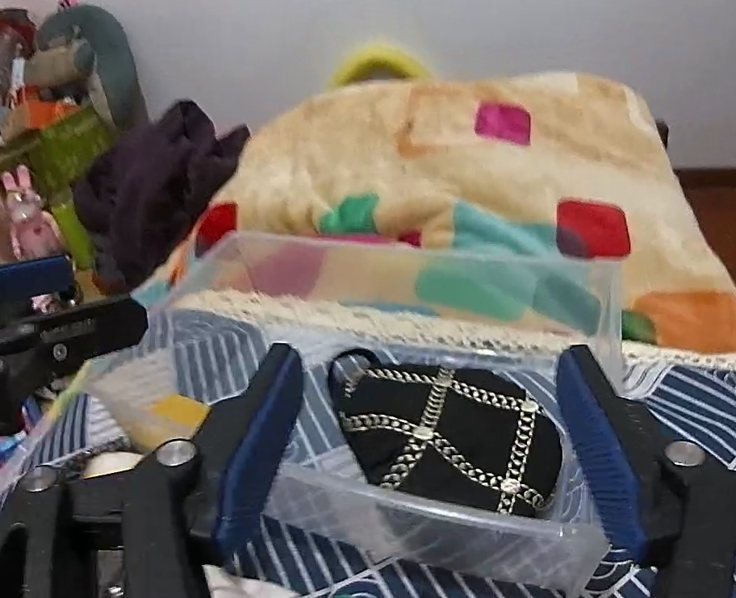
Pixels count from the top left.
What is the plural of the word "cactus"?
Cacti or cactuses
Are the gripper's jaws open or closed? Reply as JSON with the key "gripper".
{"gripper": "open"}
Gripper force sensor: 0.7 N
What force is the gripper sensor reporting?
The gripper force sensor reports 0.7 N.
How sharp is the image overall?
Somewhat soft and grainy
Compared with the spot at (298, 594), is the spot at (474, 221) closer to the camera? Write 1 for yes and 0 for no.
0
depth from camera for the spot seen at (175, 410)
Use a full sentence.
Along the camera's viewing axis, the spot seen at (175, 410) is 10.6 inches out.
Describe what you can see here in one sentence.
Black and blue gripper jaws reach over a clear plastic container with a black item decorated with chain-like bands in it, on patterned fabric with a colourful blanket behind.
